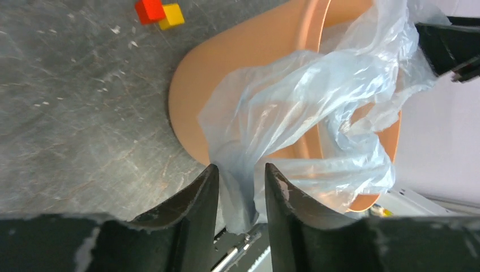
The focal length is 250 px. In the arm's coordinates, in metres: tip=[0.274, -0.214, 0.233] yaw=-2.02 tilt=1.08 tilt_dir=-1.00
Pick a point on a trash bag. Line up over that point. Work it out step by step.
Trash bag: at (272, 99)
Going straight down, the gripper lands at: (239, 167)
Error right in the picture: about 0.019 m
Error up in the picture: about 0.041 m
Picture right, in the arm's axes = (cos(yaw), sin(yaw)) = (cos(-2.02), sin(-2.02)) = (-0.434, -0.901)
Picture up, in the arm's axes = (-sin(yaw), cos(yaw)) = (0.901, -0.434)
Move = error right * picture right + error up * picture up = 0.019 * (-0.434, -0.901) + 0.041 * (0.901, -0.434) = (0.029, -0.035) m
Goal = tip + move = (0.274, -0.214) + (0.029, -0.035) = (0.303, -0.249) m
Length of the move = sqrt(0.029^2 + (-0.035)^2) = 0.045 m
Lined up to begin with (within 0.02 m)? 0.045 >= 0.02, so no
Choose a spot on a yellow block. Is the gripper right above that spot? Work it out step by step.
Yellow block: at (174, 20)
Going straight down, the gripper lands at: (239, 167)
Error right in the picture: about 0.064 m (as if seen from straight overhead; perspective puts the point's pixel left of the landing spot)
Error up in the picture: about 0.171 m
Picture right, in the arm's axes = (cos(yaw), sin(yaw)) = (cos(-2.02), sin(-2.02)) = (-0.434, -0.901)
Picture up, in the arm's axes = (-sin(yaw), cos(yaw)) = (0.901, -0.434)
Move = error right * picture right + error up * picture up = 0.064 * (-0.434, -0.901) + 0.171 * (0.901, -0.434) = (0.126, -0.132) m
Goal = tip + move = (0.274, -0.214) + (0.126, -0.132) = (0.400, -0.346) m
Length of the move = sqrt(0.126^2 + (-0.132)^2) = 0.182 m
Lined up (within 0.02 m)? 0.182 >= 0.02, so no
